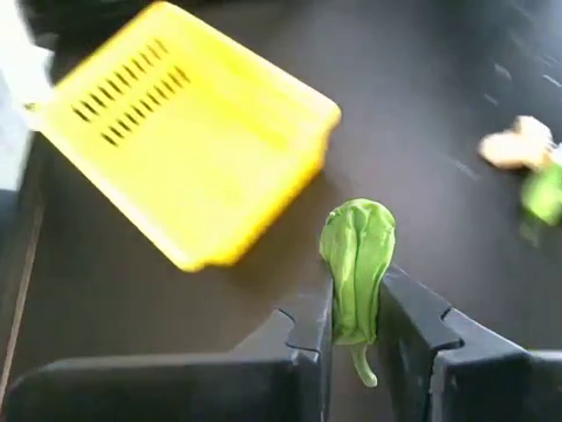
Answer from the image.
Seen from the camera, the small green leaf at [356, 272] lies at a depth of 97 millimeters.
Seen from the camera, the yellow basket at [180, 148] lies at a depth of 263 millimeters.
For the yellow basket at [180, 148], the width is 148 millimeters.
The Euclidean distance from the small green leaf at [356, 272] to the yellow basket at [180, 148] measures 207 millimeters.
